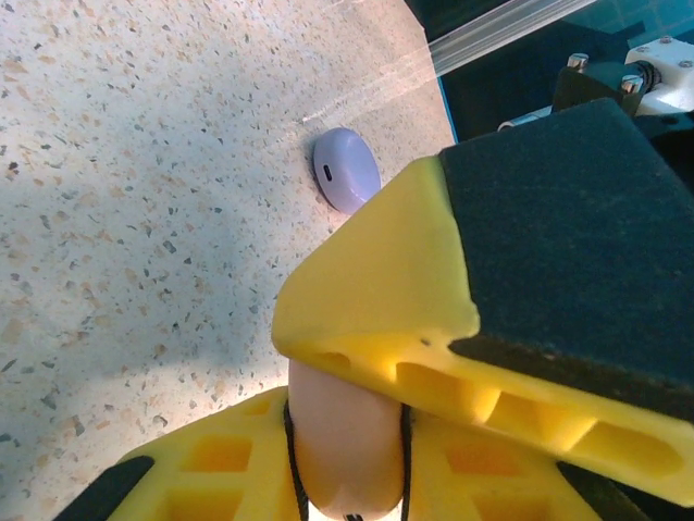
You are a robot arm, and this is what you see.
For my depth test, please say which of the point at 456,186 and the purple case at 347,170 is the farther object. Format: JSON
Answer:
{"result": "purple case at 347,170"}
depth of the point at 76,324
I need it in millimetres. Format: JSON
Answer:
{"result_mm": 104}
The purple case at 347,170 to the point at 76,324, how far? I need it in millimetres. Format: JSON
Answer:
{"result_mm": 146}
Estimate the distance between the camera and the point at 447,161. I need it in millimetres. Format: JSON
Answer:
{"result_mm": 67}
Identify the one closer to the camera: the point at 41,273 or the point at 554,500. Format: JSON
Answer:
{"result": "point at 554,500"}
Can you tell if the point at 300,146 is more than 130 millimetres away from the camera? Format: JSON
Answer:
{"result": true}
